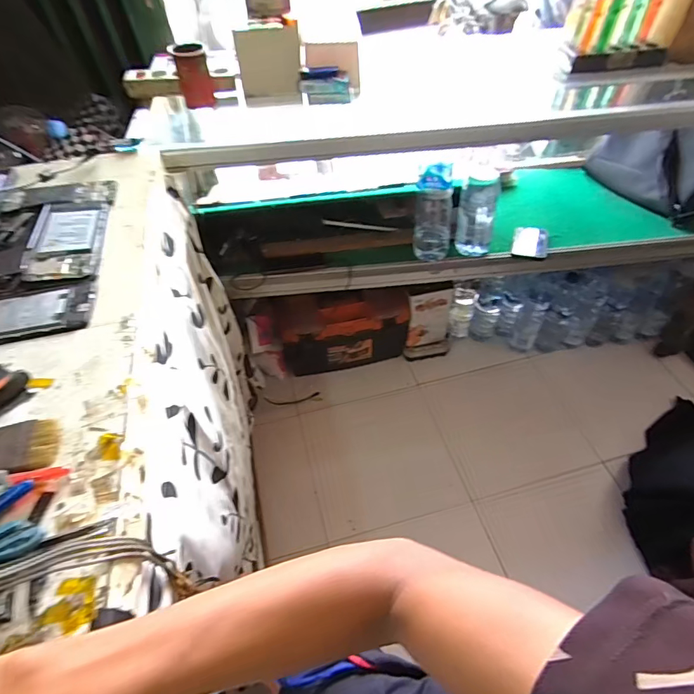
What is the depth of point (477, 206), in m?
1.064
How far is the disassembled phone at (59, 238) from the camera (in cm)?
54.8
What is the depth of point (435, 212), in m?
1.040
